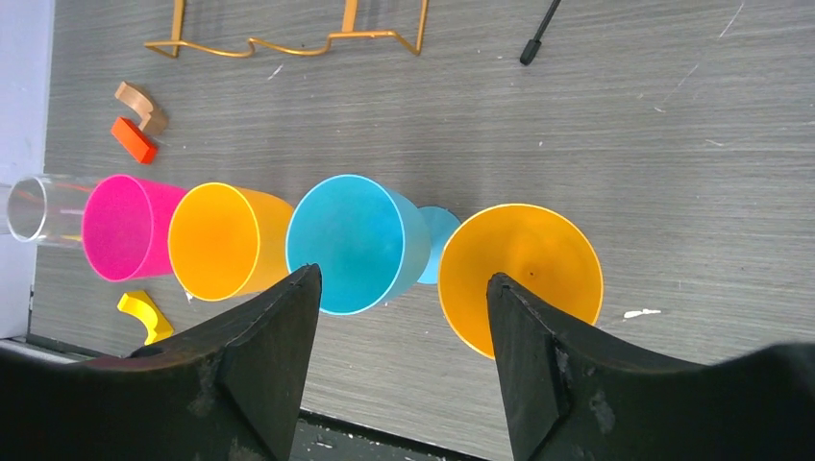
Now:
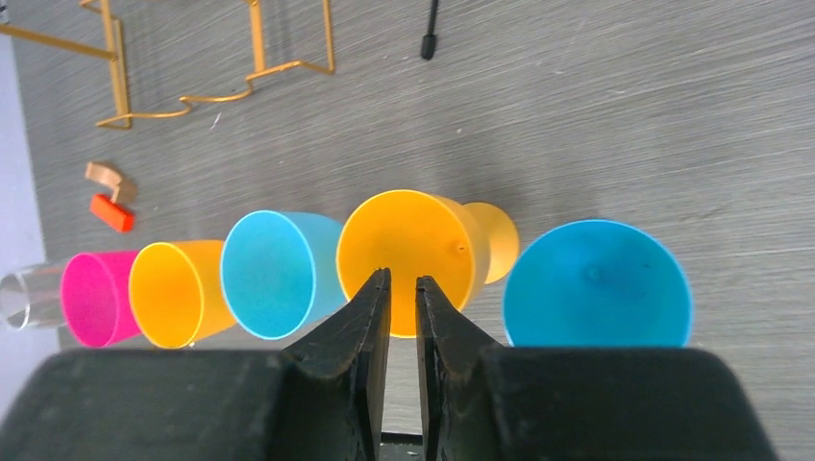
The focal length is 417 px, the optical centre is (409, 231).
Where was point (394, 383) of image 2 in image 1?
[407, 384]
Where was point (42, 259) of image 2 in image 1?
[42, 172]
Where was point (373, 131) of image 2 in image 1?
[447, 122]
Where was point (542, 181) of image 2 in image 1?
[616, 214]
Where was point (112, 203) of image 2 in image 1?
[138, 130]
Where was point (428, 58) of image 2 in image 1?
[525, 63]
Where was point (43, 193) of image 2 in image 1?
[58, 102]
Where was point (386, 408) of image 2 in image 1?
[393, 408]
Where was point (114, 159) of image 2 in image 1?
[149, 86]
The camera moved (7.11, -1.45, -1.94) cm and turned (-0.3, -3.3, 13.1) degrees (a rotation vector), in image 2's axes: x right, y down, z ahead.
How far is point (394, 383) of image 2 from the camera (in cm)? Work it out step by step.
Match in image 1: (407, 384)
Lens distortion: small
Without the rotation = (407, 384) rotated by (0.3, 3.3, -13.1) degrees = (465, 376)
Parallax in x = 465 - 394 = 71 px
Pixels from centre = 465 - 409 = 56 px
Depth = (focal length * move right - pixels from centre * move ahead) / parallax = (417 * 7.11 - 56 * (-1.94)) / 71 = (2964.87 - (-108.64)) / 71 = 3073.51 / 71 = 43.3 cm
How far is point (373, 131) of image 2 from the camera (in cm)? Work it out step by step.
Match in image 1: (447, 122)
Lens distortion: small
Without the rotation = (447, 122) rotated by (0.3, 3.3, -13.1) degrees = (445, 111)
Parallax in x = 445 - 373 = 72 px
Pixels from centre = 445 - 409 = 36 px
Depth = (focal length * move right - pixels from centre * move ahead) / parallax = (417 * 7.11 - 36 * (-1.94)) / 72 = (2964.87 - (-69.84)) / 72 = 3034.71 / 72 = 42.1 cm
